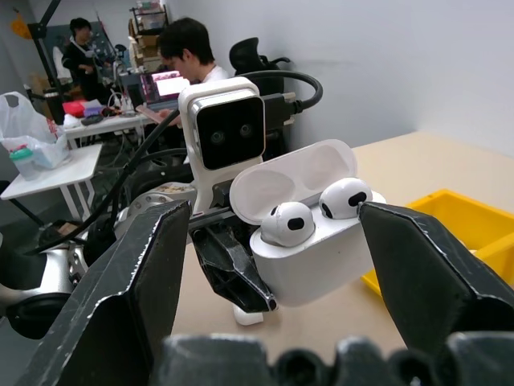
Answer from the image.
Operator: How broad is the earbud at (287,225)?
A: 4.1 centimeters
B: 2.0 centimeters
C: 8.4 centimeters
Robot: B
